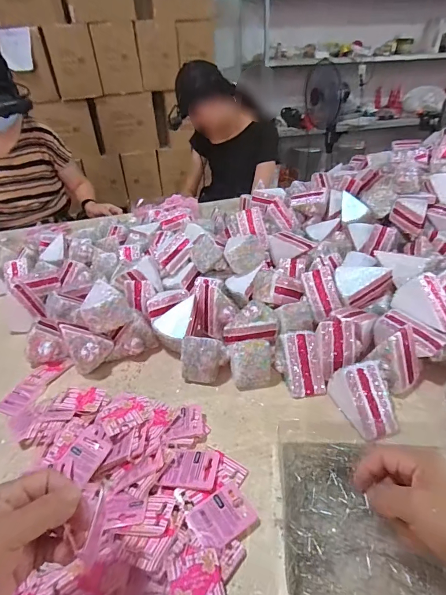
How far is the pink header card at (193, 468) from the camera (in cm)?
40.1
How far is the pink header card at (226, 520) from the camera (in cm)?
36.2
